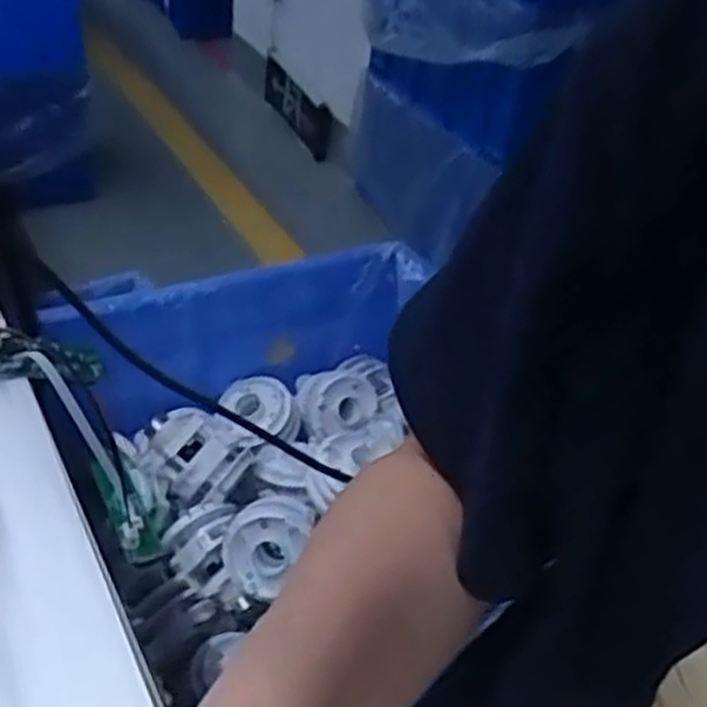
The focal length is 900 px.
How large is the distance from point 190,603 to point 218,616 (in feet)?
0.09

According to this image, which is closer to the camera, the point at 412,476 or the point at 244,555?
the point at 412,476

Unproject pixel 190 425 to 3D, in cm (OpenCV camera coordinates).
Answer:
(-13.0, 5.7, 71.2)

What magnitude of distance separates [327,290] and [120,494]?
444mm

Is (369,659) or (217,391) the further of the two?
(217,391)

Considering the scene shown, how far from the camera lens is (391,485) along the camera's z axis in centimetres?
32.1

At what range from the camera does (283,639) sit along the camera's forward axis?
22.7 centimetres

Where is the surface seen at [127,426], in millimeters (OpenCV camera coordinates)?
(-199, 64, 778)

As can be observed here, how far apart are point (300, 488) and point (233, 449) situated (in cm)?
6.2

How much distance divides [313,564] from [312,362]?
1.891ft

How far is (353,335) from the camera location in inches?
33.86

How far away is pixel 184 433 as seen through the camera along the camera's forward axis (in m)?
0.71

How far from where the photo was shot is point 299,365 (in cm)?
84.2

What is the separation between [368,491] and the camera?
0.32 m

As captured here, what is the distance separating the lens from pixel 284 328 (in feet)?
2.70

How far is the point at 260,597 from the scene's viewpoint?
64.6 centimetres

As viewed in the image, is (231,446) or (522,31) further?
(522,31)

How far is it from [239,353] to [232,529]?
0.671 ft

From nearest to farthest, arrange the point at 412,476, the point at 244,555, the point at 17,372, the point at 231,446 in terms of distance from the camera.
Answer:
the point at 412,476
the point at 17,372
the point at 244,555
the point at 231,446

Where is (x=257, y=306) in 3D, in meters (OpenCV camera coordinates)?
(-0.086, -0.041, 0.802)

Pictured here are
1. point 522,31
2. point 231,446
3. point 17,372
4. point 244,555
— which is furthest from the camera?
point 522,31

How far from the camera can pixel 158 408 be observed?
78.4 centimetres

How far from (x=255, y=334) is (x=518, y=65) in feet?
3.76
